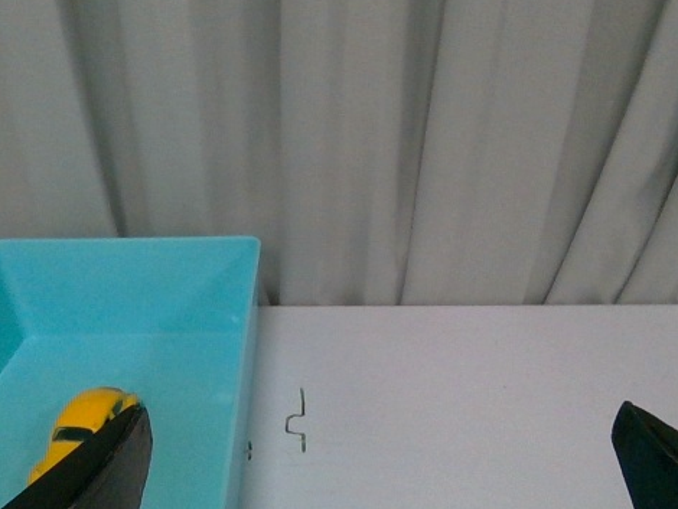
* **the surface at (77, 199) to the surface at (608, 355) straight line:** 52.0 centimeters
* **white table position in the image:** (481, 413)
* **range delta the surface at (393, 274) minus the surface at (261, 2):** 13.6 centimeters
